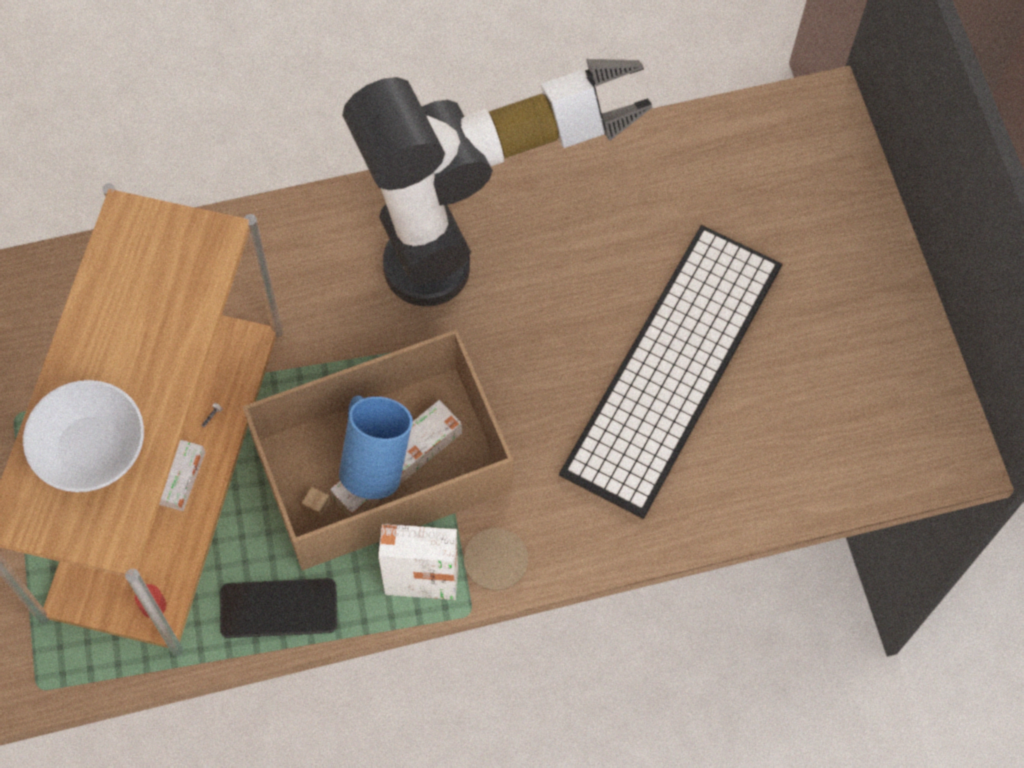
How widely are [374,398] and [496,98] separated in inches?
58.23

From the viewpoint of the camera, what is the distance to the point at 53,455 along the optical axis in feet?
6.91

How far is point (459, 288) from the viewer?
255.7 cm

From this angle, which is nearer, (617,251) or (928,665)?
(617,251)

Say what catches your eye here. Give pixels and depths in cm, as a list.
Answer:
- phone (278,608): 238.1 cm
- mug (374,447): 230.8 cm

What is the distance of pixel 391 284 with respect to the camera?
255.0cm

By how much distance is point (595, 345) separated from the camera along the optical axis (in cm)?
254.6

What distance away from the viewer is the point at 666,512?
2.45 metres

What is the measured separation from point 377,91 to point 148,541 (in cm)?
68.0

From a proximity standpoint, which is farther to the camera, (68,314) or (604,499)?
(604,499)

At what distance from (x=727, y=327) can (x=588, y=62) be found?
43.5 cm

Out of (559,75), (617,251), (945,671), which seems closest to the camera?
(617,251)

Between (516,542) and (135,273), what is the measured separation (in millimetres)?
617

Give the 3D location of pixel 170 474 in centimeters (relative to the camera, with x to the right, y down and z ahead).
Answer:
(-45.3, 12.0, 241.6)

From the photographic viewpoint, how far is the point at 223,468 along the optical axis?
8.033ft

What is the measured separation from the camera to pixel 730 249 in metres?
2.59

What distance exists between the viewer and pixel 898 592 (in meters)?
3.10

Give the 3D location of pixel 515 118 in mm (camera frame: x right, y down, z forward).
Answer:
(5, -343, 2349)
